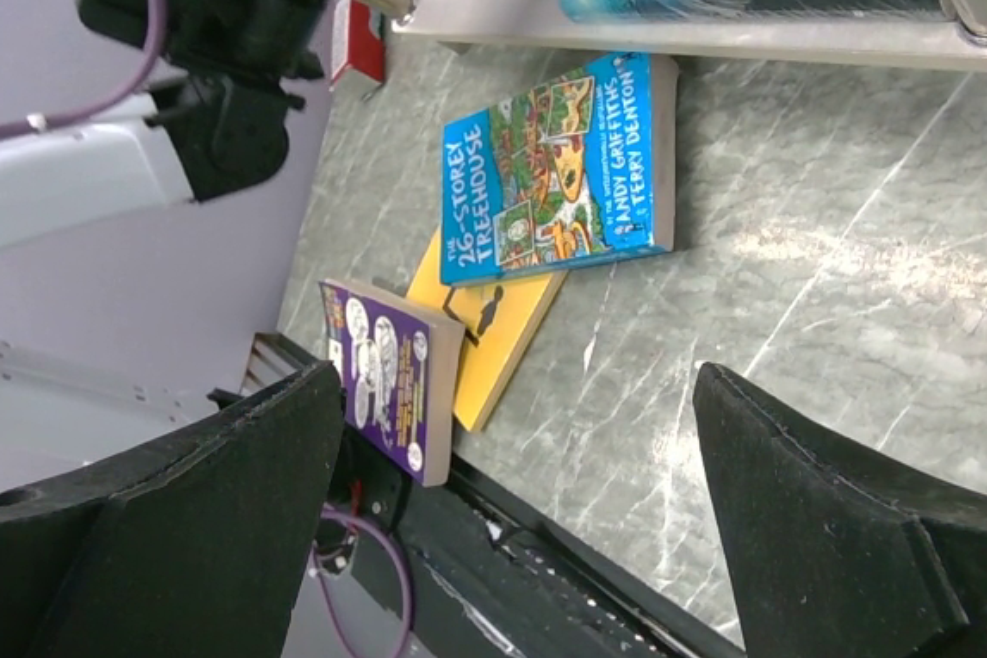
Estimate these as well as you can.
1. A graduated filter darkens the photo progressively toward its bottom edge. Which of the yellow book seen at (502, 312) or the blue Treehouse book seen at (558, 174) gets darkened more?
the yellow book
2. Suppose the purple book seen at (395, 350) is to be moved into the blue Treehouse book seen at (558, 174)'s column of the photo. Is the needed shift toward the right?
yes
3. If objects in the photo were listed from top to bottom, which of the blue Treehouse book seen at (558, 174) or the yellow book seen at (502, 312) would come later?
the yellow book
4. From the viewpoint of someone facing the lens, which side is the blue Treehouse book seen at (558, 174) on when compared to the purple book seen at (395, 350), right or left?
left
